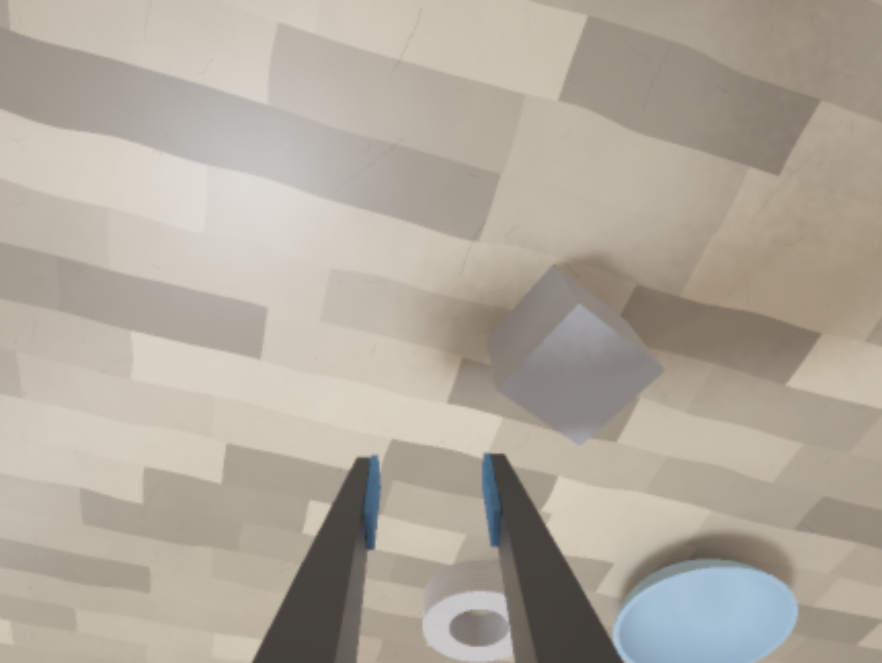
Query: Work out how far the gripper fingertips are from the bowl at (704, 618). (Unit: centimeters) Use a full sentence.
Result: Distance from the claw tips to the bowl at (704, 618) is estimated at 22.8 cm.
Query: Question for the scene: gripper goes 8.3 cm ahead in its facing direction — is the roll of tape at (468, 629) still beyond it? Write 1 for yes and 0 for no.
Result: 0
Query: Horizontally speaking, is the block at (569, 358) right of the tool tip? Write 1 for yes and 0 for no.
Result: 1
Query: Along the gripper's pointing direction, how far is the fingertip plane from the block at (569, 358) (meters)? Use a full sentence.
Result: Only counting the approach direction, the block at (569, 358) is forward of the fingertip plane by 0.023 m.
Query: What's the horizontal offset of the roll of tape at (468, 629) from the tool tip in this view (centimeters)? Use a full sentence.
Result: The horizontal offset in the image from the tool tip to the roll of tape at (468, 629) is 2.3 cm right.
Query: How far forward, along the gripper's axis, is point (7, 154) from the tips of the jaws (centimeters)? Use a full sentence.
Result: Ignoring sideways offset, point (7, 154) is ahead of the fingertips along the gripper's pointing direction by 6.7 cm.
